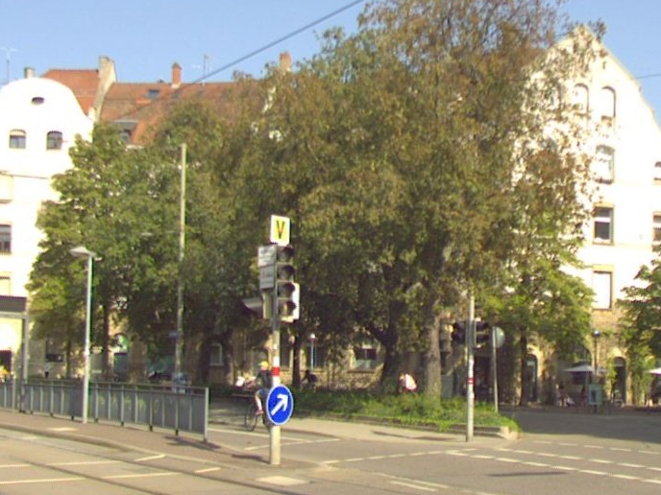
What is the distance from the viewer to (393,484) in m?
12.0

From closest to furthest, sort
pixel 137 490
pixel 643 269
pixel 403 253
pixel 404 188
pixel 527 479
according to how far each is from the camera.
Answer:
pixel 137 490 < pixel 527 479 < pixel 404 188 < pixel 403 253 < pixel 643 269

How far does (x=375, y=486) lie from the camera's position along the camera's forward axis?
11935 mm

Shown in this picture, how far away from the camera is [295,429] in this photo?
85.7 ft

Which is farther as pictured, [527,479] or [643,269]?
[643,269]

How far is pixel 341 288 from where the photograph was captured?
31052mm

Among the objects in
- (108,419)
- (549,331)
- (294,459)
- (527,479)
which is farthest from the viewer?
(549,331)

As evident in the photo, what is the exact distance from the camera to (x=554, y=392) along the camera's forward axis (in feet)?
170

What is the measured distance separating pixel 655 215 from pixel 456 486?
46.4 metres

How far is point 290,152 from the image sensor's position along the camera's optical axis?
32693mm

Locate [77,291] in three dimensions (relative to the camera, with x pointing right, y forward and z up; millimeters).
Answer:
(-12125, 46196, -2076)

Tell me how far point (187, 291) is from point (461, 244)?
54.5 ft

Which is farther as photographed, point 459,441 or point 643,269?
point 643,269

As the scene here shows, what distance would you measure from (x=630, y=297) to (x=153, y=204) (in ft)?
91.7

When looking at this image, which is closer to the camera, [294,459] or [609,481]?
[609,481]

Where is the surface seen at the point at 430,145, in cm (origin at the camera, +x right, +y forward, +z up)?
(274, 2652, 269)

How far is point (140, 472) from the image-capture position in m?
13.4

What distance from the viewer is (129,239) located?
3961 centimetres

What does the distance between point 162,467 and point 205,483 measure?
228 cm

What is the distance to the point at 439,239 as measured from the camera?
27575mm

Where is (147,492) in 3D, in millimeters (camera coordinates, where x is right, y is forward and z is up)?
(-2169, 11175, -2823)

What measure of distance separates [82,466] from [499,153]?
14684 mm

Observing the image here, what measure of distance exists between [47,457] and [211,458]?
2846 mm
